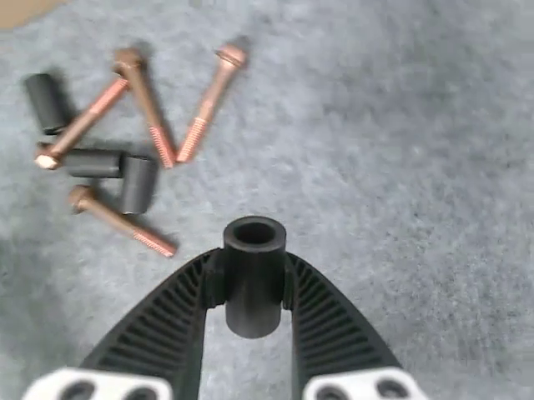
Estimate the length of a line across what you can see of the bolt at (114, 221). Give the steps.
Real size ≈ 6.1 cm
Edges: (71, 192), (154, 249)
Apparent size = √((154 - 71)² + (249 - 192)²) = 101 px
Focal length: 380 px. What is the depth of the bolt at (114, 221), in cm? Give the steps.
Depth = focal length × real size / apparent size = 380 × 6.1 / 101 = 23.0 cm
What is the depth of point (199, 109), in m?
0.23
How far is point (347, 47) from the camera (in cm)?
22.1
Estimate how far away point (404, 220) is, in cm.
22.9
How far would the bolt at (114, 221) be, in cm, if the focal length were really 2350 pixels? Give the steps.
Depth = focal length × real size / apparent size = 2350 × 6.1 / 101 = 141.9 cm
